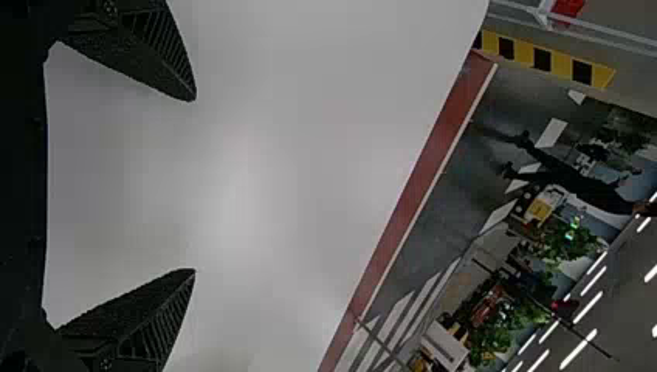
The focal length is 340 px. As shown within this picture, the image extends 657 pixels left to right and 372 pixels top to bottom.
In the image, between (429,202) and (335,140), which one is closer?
(335,140)

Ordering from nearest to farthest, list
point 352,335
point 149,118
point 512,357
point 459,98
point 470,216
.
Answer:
point 149,118 → point 459,98 → point 352,335 → point 470,216 → point 512,357

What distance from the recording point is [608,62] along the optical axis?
1515 mm

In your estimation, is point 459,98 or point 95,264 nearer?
point 95,264

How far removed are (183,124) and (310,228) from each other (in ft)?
0.653

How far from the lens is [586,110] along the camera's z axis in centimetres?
738.0

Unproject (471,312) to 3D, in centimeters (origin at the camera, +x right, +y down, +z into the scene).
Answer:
(413.6, 369.1, 964.0)

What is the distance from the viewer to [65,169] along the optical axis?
0.170 meters

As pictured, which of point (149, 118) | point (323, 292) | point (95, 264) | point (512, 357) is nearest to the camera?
point (149, 118)

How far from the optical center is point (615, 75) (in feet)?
4.992

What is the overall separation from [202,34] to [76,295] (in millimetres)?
180

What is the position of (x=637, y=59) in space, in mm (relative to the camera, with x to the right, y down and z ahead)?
(1344, -544, 1449)

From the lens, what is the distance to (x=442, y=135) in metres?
2.606

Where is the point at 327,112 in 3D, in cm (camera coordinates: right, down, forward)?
(-0.1, -6.2, 28.7)

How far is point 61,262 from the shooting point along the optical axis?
193mm

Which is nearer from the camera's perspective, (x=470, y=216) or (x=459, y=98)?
(x=459, y=98)

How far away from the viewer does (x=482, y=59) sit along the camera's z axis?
240.8 cm

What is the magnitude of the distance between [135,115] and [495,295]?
38.287 feet

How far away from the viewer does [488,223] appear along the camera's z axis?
6380mm

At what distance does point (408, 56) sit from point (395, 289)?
399.7cm

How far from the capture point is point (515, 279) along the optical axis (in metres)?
8.030

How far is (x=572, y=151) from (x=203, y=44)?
11.206 m

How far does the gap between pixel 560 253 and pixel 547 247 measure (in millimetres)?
337
